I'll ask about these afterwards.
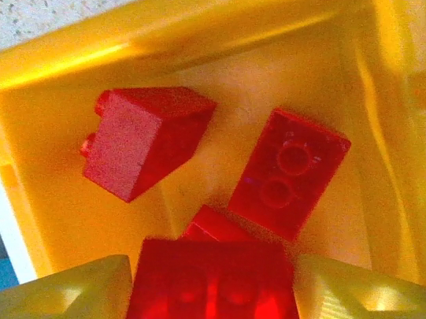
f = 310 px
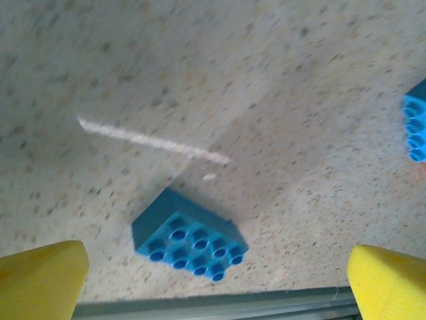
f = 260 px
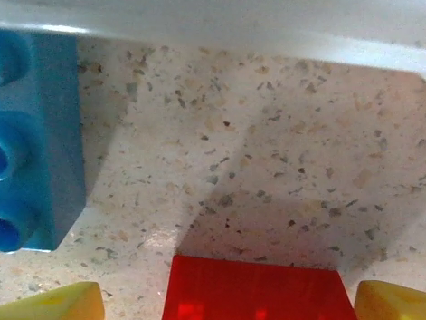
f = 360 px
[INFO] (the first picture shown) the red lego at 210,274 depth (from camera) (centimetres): 9.1
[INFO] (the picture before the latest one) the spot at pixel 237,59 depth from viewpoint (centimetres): 11.5
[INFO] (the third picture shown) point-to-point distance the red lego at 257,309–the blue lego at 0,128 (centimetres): 6.8
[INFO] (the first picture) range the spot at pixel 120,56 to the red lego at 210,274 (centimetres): 6.7
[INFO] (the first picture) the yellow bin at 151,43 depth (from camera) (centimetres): 7.7
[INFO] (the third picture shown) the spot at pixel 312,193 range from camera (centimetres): 9.1
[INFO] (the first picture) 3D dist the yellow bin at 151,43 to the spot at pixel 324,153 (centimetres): 7.3
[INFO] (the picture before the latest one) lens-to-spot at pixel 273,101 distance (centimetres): 13.3
